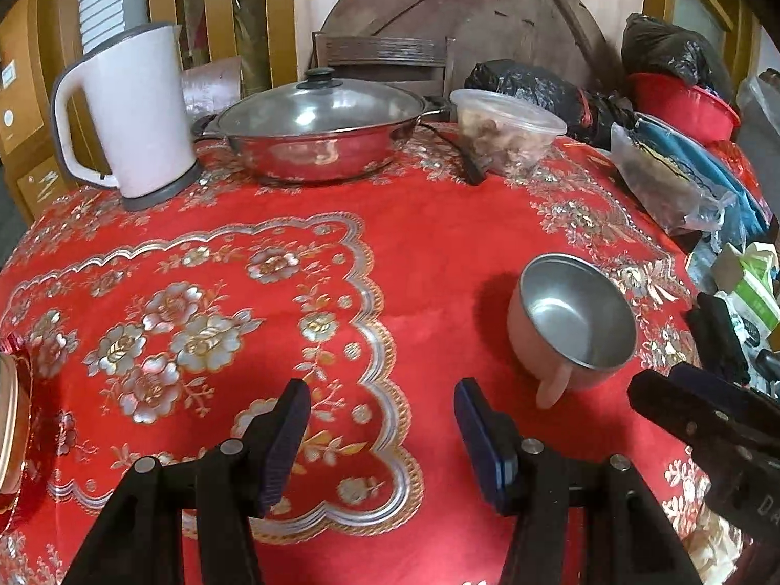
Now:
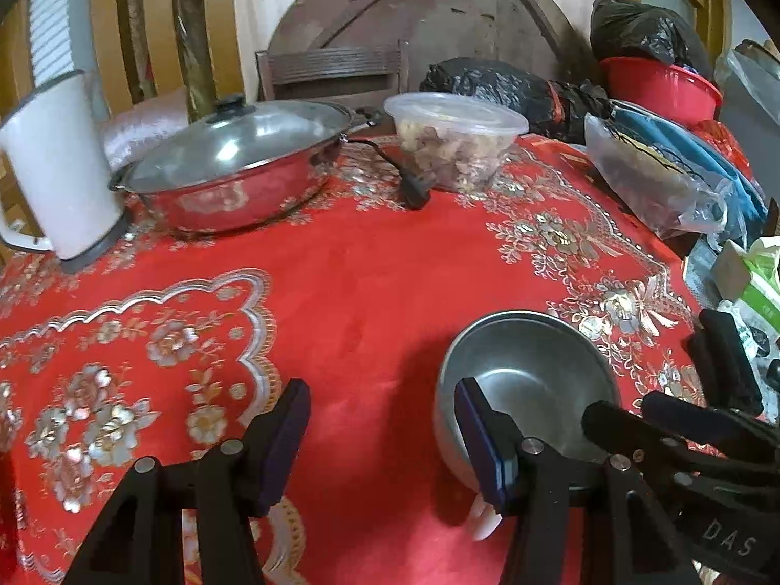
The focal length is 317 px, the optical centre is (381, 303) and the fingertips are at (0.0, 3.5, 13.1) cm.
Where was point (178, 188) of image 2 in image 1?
[276, 137]
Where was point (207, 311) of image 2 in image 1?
[306, 242]
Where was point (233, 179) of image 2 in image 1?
[328, 137]
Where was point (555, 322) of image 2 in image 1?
[595, 271]
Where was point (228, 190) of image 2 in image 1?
[321, 146]
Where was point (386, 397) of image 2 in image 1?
[469, 312]
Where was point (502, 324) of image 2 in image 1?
[555, 264]
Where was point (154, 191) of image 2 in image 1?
[251, 136]
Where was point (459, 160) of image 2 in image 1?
[511, 150]
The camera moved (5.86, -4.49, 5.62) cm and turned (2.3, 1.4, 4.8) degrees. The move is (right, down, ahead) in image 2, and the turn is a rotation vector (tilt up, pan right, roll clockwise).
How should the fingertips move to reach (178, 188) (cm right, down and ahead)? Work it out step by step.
In image 1: (276, 137)
Lens distortion: too large to triangulate
Depth by eye ≈ 20.6 cm
Right of the camera ≈ -16.5 cm
Down from the camera ≈ -9.3 cm
From the fingertips = (right, down, depth) - fingertips = (-16.5, -9.3, 20.6) - (0.0, 3.5, 13.1) = (-16.5, -12.8, 7.5) cm
Between the fingers? no
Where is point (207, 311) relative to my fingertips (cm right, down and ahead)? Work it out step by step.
In image 1: (306, 242)
Lens distortion: too large to triangulate
Depth by eye ≈ 22.3 cm
Right of the camera ≈ -13.7 cm
Down from the camera ≈ 0.7 cm
From the fingertips = (right, down, depth) - fingertips = (-13.7, 0.7, 22.3) - (0.0, 3.5, 13.1) = (-13.7, -2.8, 9.2) cm
Between the fingers? no
